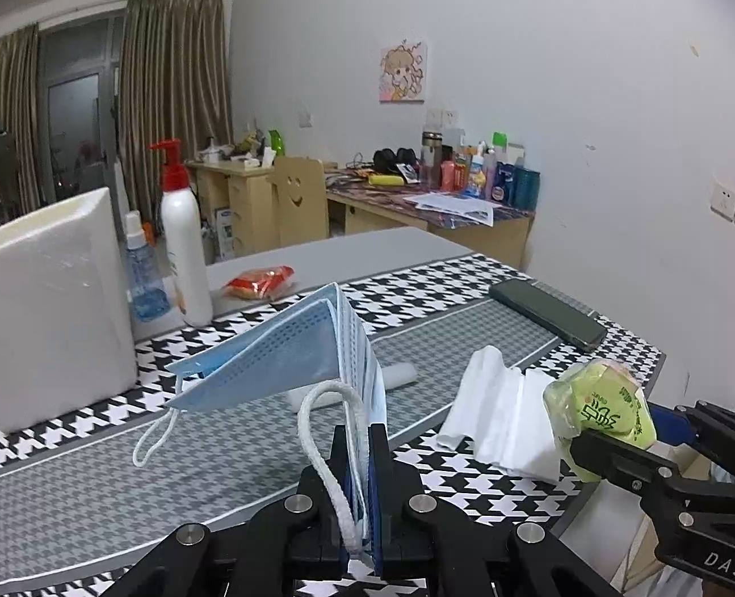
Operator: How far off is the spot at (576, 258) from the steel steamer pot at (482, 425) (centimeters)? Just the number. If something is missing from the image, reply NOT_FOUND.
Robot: NOT_FOUND
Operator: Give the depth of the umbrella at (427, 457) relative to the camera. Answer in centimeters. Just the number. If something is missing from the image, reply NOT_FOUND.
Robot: NOT_FOUND
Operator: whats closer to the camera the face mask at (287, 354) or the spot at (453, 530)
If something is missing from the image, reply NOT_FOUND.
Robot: spot at (453, 530)
